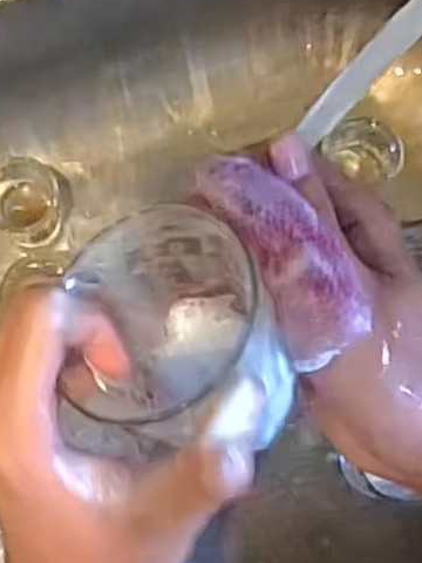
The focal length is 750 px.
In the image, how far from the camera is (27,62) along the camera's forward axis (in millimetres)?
423

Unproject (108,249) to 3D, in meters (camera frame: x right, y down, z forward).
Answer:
(-0.038, -0.012, 0.272)

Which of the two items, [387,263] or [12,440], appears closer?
[12,440]

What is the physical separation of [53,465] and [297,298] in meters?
0.093

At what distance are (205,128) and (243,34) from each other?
0.067 meters

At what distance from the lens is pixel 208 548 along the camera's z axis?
43.4cm

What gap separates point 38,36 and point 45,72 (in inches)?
1.25

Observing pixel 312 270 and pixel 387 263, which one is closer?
pixel 312 270

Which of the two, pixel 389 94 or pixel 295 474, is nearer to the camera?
pixel 295 474

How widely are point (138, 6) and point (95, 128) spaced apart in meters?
0.090

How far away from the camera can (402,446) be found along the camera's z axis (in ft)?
0.914

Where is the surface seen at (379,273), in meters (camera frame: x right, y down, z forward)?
(0.060, -0.004, 0.279)

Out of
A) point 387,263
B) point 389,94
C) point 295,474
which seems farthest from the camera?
point 389,94

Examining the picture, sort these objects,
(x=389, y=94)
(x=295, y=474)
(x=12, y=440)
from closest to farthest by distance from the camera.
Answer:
(x=12, y=440) → (x=295, y=474) → (x=389, y=94)

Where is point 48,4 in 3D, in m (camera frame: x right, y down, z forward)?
(-0.088, -0.151, 0.388)

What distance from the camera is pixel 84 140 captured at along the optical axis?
1.585 feet

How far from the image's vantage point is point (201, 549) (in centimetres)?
43.4

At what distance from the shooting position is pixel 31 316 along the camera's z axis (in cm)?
23.6

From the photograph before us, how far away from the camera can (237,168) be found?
0.799 ft

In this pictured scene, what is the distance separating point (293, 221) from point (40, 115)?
279 millimetres

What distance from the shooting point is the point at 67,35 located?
1.363 ft

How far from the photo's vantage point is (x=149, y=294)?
0.955 ft

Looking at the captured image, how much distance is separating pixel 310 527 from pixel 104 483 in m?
0.225
